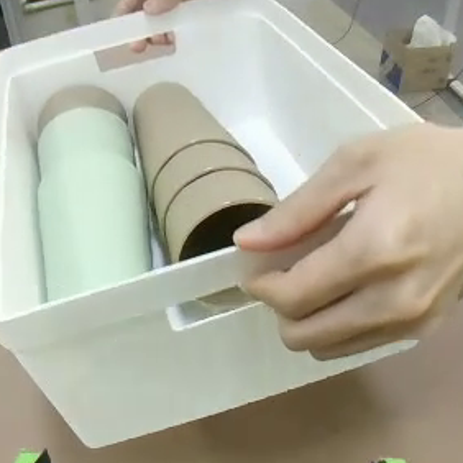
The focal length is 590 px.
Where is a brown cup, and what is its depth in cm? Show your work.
Pixel: (73, 97)
Opposite edges: (39, 111), (119, 102)
Apparent span = sqrt((119 - 39)^2 + (111 - 102)^2) = 81 px
Real span: about 7.4 cm
Depth = focal length * real span / apparent span = 590 * 7.4 / 81 = 53.9 cm
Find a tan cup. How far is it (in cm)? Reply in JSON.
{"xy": [171, 120], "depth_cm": 46.0}
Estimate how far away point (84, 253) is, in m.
0.379
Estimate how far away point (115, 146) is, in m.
0.463
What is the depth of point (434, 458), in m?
0.454
